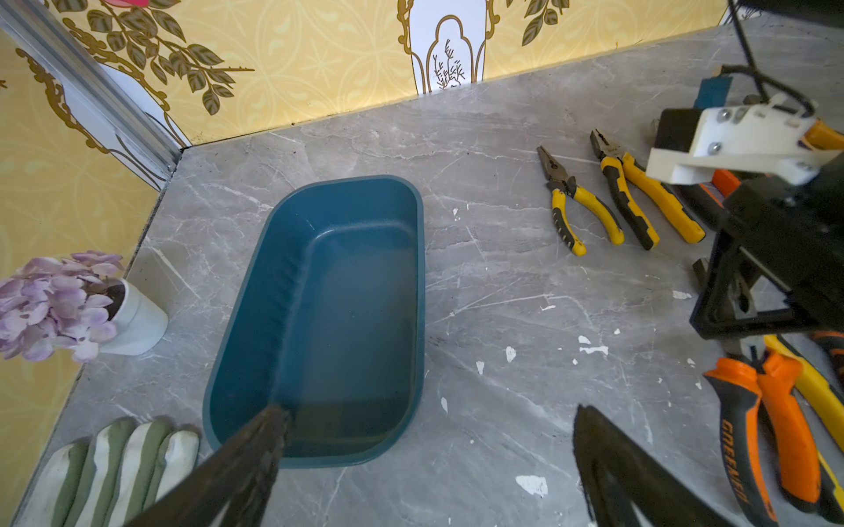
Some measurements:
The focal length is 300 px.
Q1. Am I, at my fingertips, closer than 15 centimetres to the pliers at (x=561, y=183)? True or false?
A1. False

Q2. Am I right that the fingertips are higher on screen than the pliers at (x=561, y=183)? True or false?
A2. False

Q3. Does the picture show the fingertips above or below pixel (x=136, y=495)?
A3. Above

